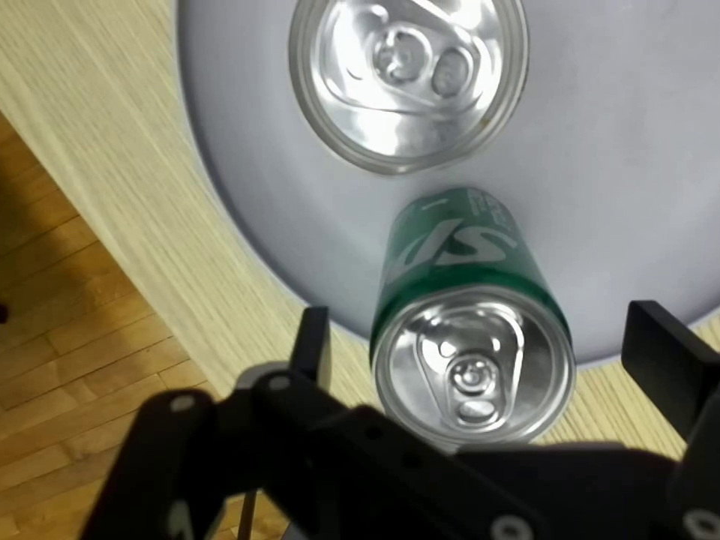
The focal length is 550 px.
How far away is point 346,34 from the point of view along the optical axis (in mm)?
121

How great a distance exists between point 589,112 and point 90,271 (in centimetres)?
108.3

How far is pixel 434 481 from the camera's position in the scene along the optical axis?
0.077 m

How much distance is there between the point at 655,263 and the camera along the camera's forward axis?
0.754 feet

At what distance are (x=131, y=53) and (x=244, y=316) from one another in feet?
0.418

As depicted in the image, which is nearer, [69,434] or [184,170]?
[184,170]

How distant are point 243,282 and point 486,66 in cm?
17.5

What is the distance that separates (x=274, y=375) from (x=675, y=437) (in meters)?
0.231

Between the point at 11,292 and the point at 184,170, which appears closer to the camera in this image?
the point at 184,170

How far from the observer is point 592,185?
225mm

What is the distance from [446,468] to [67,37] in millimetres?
245

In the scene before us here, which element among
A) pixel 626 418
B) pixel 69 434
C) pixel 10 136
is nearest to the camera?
pixel 626 418

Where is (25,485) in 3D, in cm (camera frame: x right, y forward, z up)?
(-78.4, 131.3, -50.6)

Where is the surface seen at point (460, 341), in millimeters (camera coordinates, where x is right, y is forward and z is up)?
(26, 142, -19)

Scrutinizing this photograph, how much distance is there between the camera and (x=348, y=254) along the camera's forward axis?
24.6 cm

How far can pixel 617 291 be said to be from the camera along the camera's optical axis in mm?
235

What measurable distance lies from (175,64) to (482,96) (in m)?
0.145

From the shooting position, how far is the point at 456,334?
0.141 metres

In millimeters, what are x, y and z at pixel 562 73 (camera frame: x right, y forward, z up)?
(80, 213, 78)

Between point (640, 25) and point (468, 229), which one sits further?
point (640, 25)

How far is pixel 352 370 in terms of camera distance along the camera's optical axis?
273 millimetres

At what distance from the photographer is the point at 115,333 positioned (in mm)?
1139

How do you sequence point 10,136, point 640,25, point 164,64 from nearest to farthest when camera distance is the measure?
point 640,25
point 164,64
point 10,136
